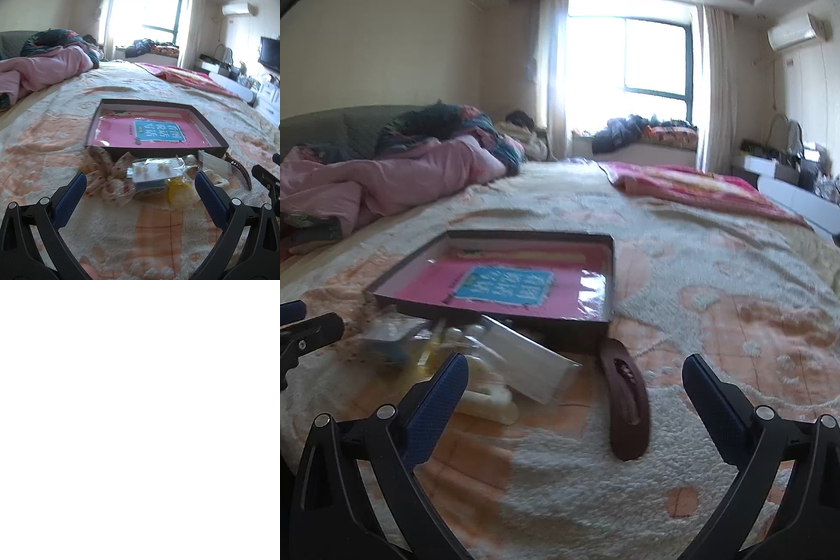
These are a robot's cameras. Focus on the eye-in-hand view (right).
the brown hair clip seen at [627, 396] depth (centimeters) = 17
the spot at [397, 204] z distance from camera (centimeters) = 73
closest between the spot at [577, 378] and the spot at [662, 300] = spot at [577, 378]
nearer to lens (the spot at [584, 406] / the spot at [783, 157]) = spot at [584, 406]
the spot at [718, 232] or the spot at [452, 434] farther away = spot at [718, 232]
